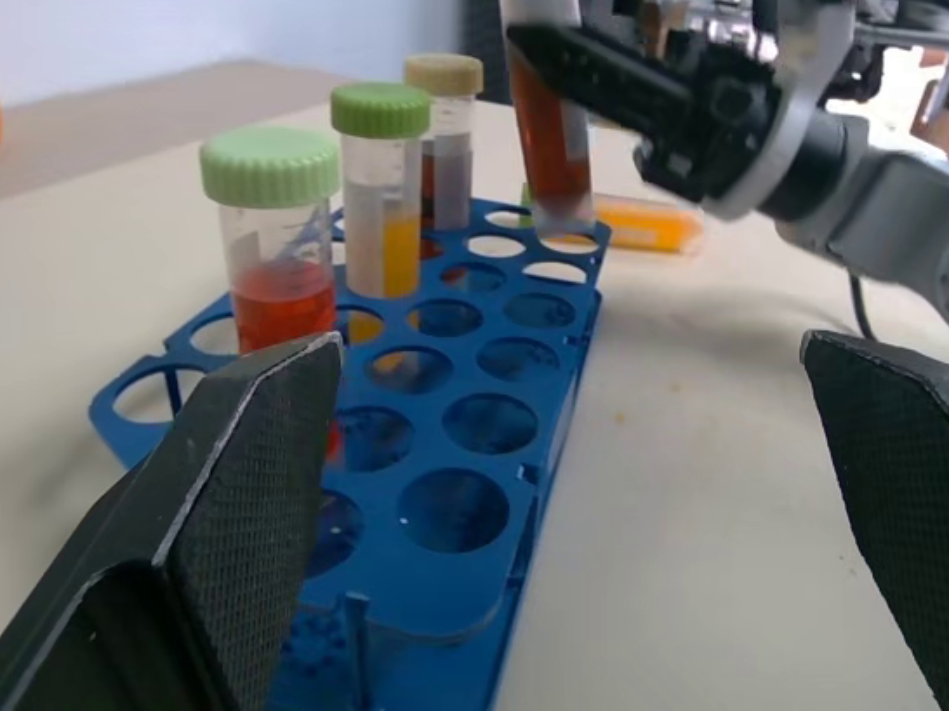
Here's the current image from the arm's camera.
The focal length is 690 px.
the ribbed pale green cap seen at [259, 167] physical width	1.3 inches.
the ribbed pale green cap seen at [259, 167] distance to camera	6.5 inches.
